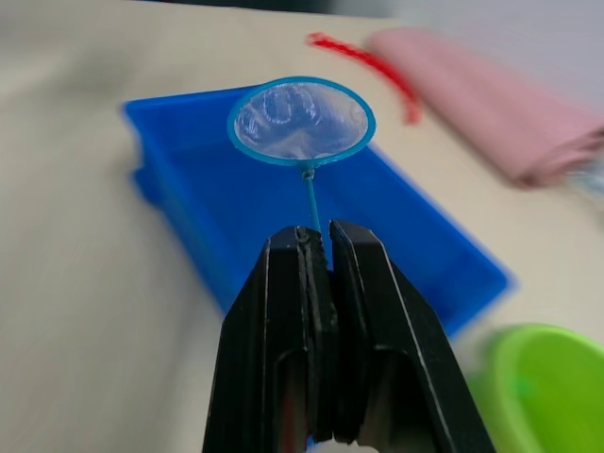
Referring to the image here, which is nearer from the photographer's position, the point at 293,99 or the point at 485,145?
the point at 293,99

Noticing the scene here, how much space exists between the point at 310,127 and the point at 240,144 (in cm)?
3.7

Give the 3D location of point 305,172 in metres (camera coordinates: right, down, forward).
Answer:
(0.002, -0.026, 0.188)

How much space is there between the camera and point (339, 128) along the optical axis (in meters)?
0.188

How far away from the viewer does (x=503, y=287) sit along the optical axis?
0.810 ft

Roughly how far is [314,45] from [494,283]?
0.565m

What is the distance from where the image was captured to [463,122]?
565 millimetres

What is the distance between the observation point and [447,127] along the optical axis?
23.20 inches

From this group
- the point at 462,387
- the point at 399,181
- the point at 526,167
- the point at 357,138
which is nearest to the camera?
the point at 462,387

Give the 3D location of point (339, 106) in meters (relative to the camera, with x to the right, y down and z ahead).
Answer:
(0.020, -0.061, 0.194)

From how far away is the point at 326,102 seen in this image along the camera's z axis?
195mm

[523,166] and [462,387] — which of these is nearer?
[462,387]

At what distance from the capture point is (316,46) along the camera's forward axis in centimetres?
67.3

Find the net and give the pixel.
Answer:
(301,123)

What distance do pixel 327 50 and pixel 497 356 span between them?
2.008ft

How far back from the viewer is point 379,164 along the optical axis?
0.316 m

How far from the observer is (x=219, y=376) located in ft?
0.194

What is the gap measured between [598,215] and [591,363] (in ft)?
1.348
